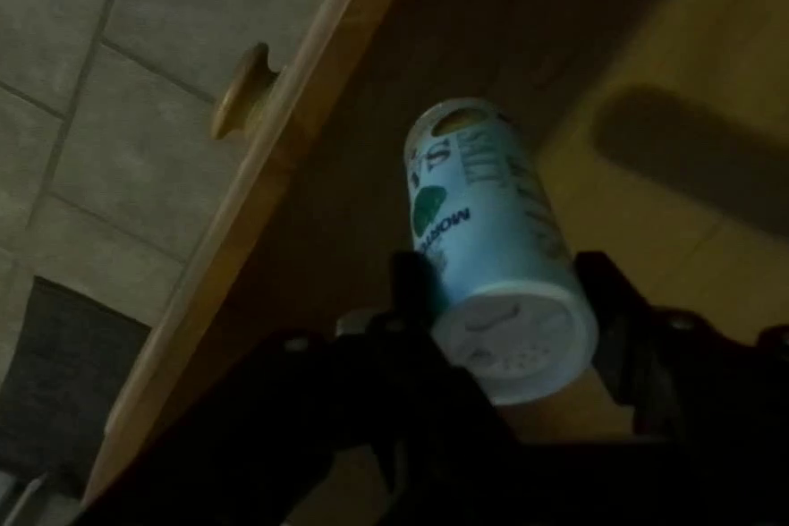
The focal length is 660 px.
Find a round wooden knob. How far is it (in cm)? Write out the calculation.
Location: (243, 93)
Opposite edges: (230, 132), (266, 44)
Size in pixels = √((266 − 230)² + (132 − 44)²) = 95 px
Physical size ≈ 3.9 cm
Depth = focal length × physical size / size in pixels = 660 × 3.9 / 95 = 27.1 cm
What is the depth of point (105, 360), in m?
1.336
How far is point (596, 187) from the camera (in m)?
0.349
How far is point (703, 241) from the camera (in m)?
0.357
